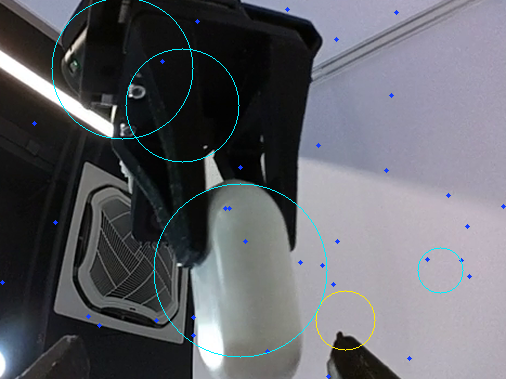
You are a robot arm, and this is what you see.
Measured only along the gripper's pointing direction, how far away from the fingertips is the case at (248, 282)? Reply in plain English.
About 9 mm along the axis.

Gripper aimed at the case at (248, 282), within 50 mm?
yep

